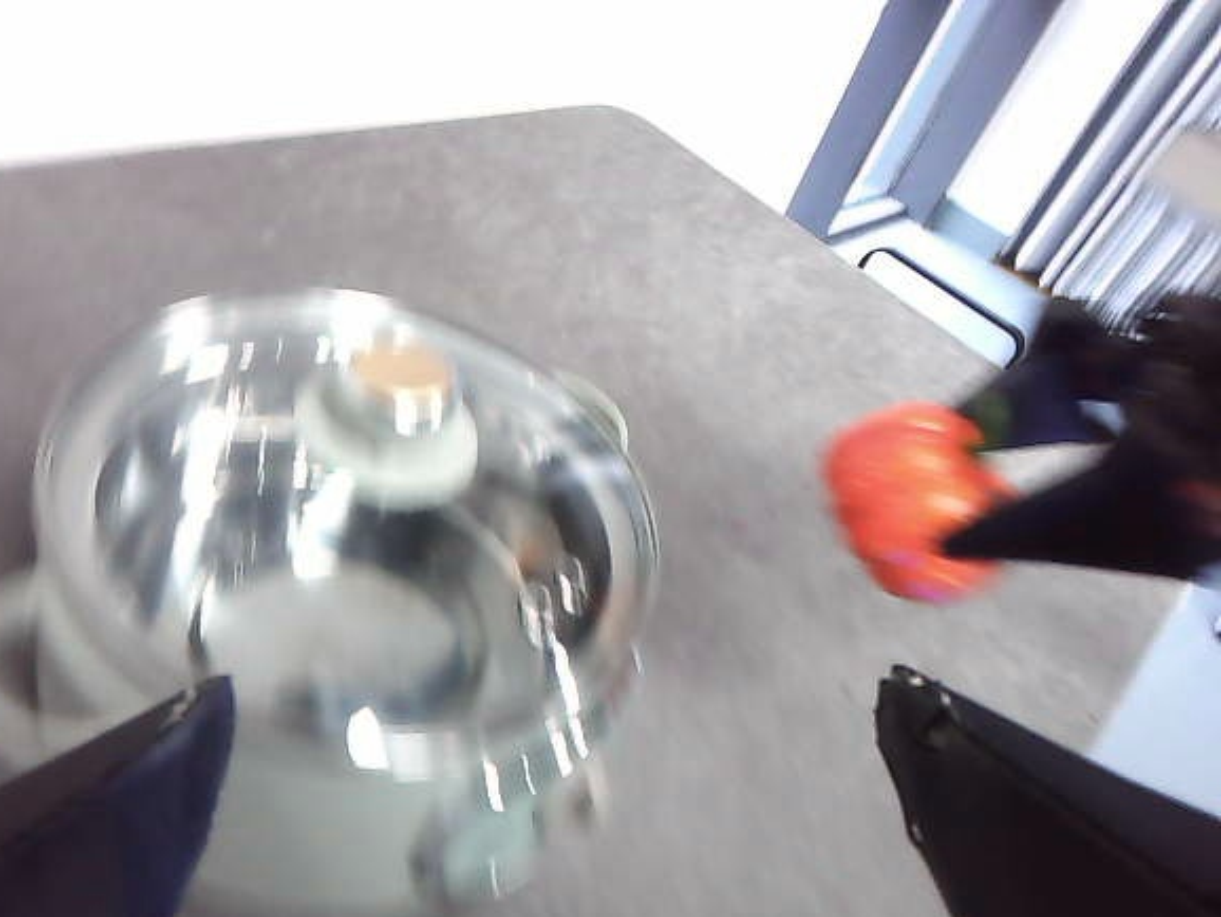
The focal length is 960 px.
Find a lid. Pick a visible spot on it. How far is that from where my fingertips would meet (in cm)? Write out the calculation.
Where the fingertips would meet: pixel (559, 702), depth: about 13.3 cm
Lid: pixel (364, 579), depth: about 51.5 cm
Ahead = object depth - fingertip depth = 51.5 - 13.3 = 38.2 cm
Right of the fingertips: about -10.5 cm
Down from the fingertips: about 1.2 cm
Straight-line distance = sqrt(ahead^2 + right^2 + down^2) = sqrt(38.2^2 + (-10.5)^2 + 1.2^2) = 39.6 cm
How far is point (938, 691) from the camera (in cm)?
12.0
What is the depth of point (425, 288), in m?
0.755
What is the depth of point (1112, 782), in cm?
9.7
